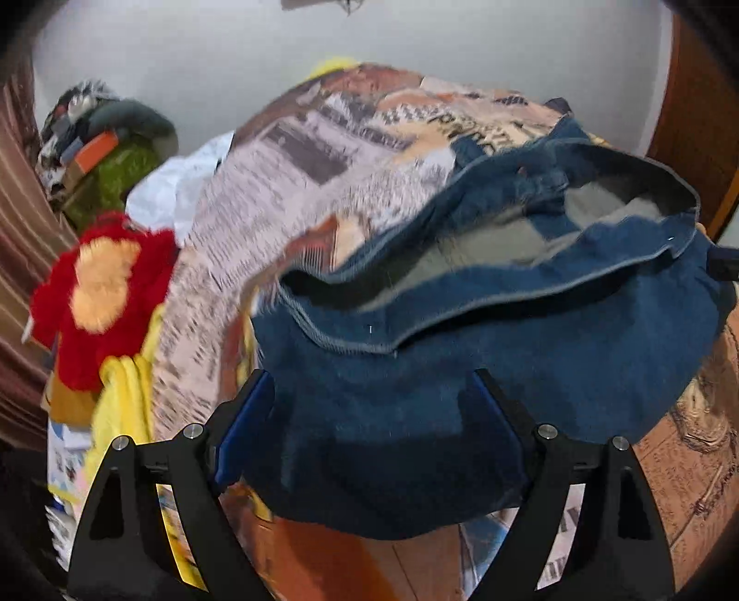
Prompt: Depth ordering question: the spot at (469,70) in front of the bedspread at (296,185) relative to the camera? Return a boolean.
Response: False

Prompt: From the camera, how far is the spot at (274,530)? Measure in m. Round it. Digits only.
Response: 0.16

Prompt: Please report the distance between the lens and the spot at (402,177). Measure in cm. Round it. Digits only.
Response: 29

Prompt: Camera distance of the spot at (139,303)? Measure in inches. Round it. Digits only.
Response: 12

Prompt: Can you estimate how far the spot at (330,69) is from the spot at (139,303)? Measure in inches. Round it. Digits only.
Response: 48

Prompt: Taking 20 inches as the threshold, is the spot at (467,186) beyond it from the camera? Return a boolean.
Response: False

